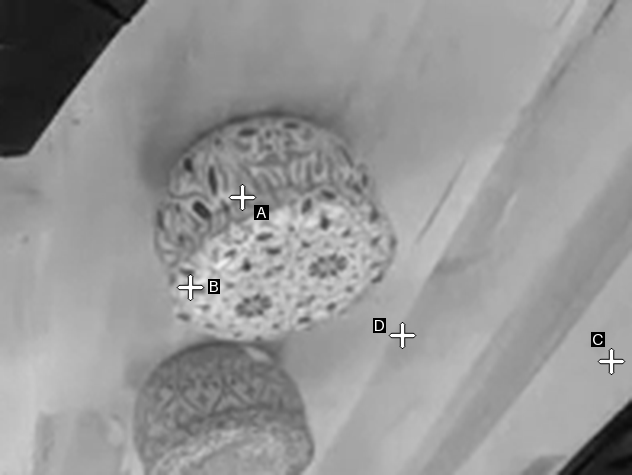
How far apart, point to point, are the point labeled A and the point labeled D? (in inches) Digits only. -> 6.2
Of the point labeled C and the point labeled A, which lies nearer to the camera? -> point labeled A
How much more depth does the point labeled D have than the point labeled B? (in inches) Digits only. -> 5.3
